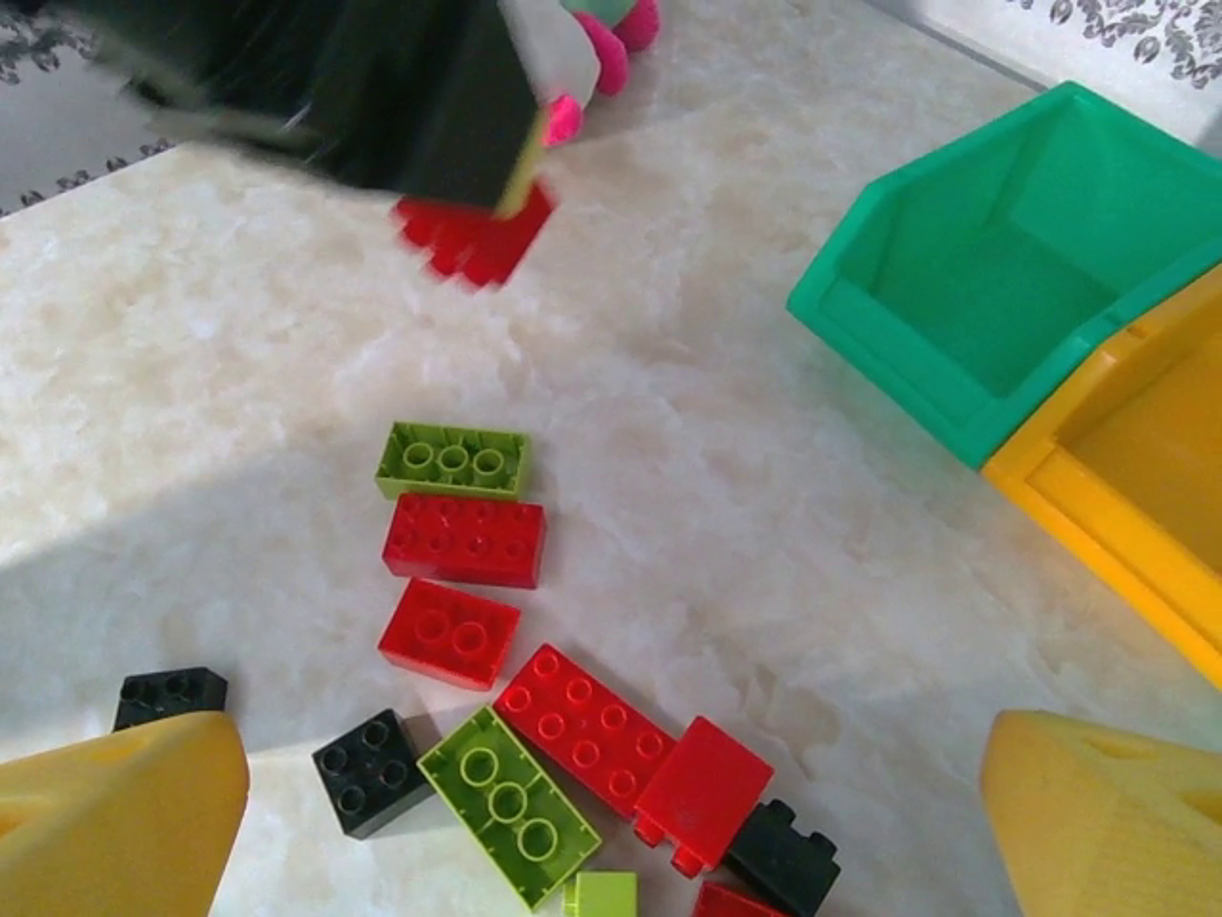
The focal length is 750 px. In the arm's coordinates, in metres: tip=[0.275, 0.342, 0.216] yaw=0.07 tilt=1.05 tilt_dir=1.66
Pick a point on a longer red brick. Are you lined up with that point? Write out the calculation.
Longer red brick: pixel (583, 726)
Spot straight below the gripper: (632, 885)
Error right in the image ≈ -0.016 m
Error up in the image ≈ 0.052 m
Image right, in the arm's axes = (cos(yaw), sin(yaw)) = (cos(0.07), sin(0.07)) = (0.998, 0.070)
Image up, in the arm's axes = (-sin(yaw), cos(yaw)) = (-0.070, 0.998)
Move = error right × image right + error up × image up = -0.016 × (0.998, 0.070) + 0.052 × (-0.070, 0.998) = (-0.020, 0.051) m
Goal = tip + move = (0.275, 0.342) + (-0.020, 0.051) = (0.255, 0.393) m
Length of the move = √((-0.020)² + 0.051²) = 0.055 m
Lined up (within 0.02 m)? 0.055 ≥ 0.02, so no
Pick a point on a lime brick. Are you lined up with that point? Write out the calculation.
Lime brick: pixel (455, 461)
Spot straight below the gripper: (632, 885)
Error right in the image ≈ -0.076 m
Error up in the image ≈ 0.172 m
Image right, in the arm's axes = (cos(yaw), sin(yaw)) = (cos(0.07), sin(0.07)) = (0.998, 0.070)
Image up, in the arm's axes = (-sin(yaw), cos(yaw)) = (-0.070, 0.998)
Move = error right × image right + error up × image up = -0.076 × (0.998, 0.070) + 0.172 × (-0.070, 0.998) = (-0.088, 0.166) m
Goal = tip + move = (0.275, 0.342) + (-0.088, 0.166) = (0.187, 0.508) m
Length of the move = √((-0.088)² + 0.166²) = 0.188 m
Lined up (within 0.02 m)? 0.188 ≥ 0.02, so no
